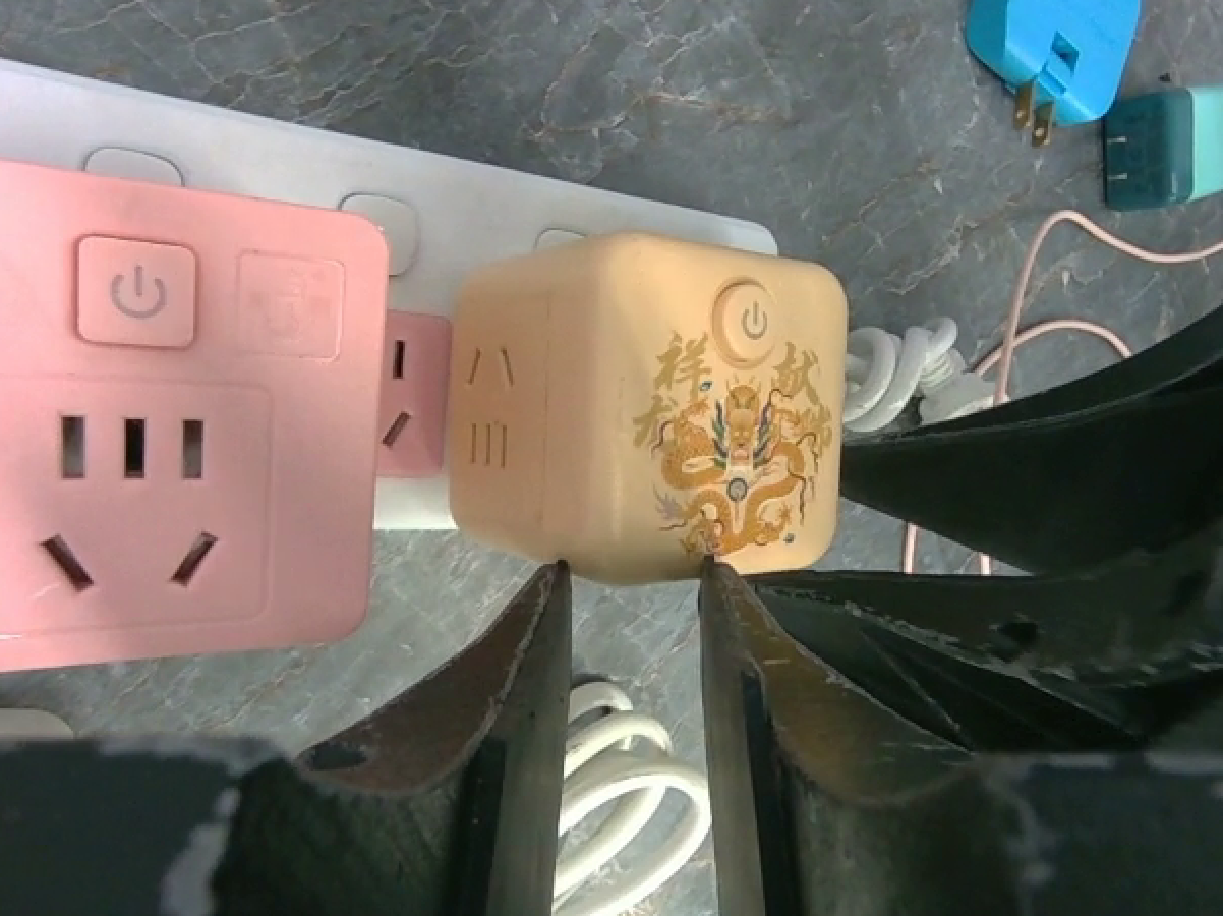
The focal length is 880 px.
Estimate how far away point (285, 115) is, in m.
0.188
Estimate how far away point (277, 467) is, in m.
0.114
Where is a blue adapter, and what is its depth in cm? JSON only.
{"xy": [1049, 27], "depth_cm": 28.5}
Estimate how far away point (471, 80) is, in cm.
20.7
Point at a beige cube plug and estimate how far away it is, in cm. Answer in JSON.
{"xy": [648, 347], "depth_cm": 13.7}
